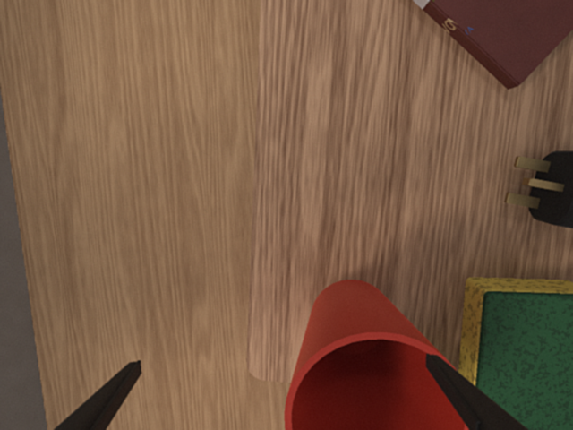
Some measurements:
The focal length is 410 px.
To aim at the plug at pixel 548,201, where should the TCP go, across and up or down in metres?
0.154 m right and 0.046 m up
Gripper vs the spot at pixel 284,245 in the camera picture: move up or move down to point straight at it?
up
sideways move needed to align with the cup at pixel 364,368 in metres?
0.052 m right
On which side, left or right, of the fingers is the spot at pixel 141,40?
left
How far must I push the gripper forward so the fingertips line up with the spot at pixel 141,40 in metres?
0.139 m
